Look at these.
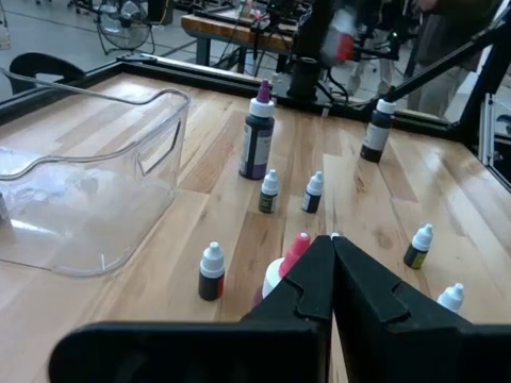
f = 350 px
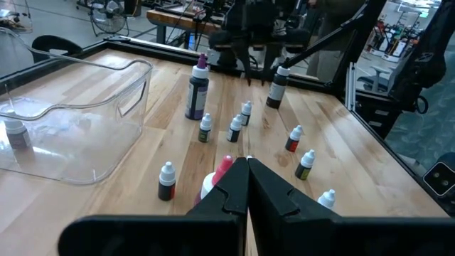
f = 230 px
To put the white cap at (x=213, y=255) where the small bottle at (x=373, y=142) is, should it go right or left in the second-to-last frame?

right

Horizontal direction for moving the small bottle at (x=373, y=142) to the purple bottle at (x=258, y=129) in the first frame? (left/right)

left

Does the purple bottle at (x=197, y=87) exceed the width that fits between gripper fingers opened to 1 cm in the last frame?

Yes

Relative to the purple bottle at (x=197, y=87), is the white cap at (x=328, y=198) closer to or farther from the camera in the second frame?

closer

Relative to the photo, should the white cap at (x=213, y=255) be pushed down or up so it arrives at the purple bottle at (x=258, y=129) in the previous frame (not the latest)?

up

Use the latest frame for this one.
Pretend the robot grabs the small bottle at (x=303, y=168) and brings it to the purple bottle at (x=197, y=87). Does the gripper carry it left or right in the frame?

left

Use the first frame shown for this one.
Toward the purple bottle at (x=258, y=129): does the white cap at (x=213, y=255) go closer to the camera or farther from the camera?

farther

